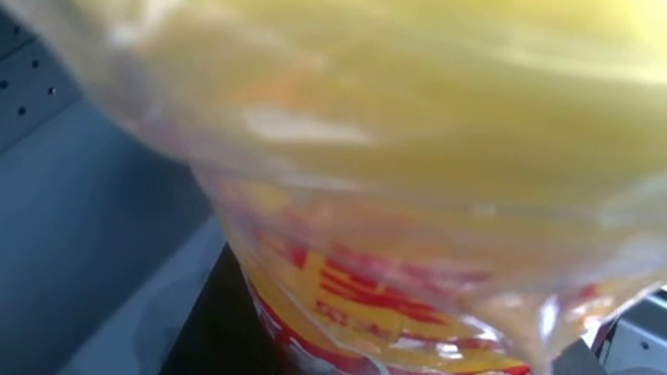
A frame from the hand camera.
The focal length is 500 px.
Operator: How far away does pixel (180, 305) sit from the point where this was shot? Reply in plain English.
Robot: From the lens, pixel (180, 305) is about 27.0 cm away.
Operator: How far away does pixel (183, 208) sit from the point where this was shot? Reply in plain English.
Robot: From the lens, pixel (183, 208) is about 30.7 cm away.
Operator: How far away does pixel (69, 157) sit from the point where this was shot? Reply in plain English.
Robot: From the lens, pixel (69, 157) is about 32.3 cm away.
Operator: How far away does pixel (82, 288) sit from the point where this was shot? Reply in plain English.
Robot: From the lens, pixel (82, 288) is about 27.3 cm away.
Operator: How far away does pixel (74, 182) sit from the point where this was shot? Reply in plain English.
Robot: From the lens, pixel (74, 182) is about 31.3 cm away.
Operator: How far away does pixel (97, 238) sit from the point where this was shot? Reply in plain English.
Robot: From the lens, pixel (97, 238) is about 29.2 cm away.
